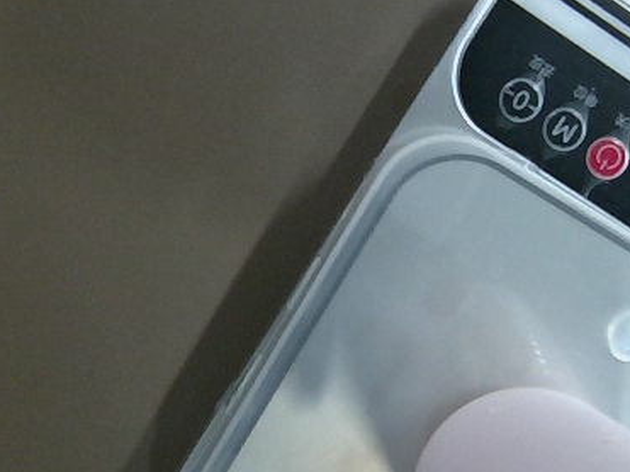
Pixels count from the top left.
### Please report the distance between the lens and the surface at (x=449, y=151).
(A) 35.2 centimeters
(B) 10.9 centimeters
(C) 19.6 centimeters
C

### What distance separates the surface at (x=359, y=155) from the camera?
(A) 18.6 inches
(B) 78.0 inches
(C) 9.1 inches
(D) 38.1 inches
C

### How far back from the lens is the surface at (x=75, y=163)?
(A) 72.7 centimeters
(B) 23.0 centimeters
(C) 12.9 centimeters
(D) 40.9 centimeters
B

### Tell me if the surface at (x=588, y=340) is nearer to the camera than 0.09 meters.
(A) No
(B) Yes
A

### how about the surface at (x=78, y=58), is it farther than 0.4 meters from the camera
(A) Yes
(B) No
B

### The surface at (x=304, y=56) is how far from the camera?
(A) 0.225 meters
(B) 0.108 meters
A

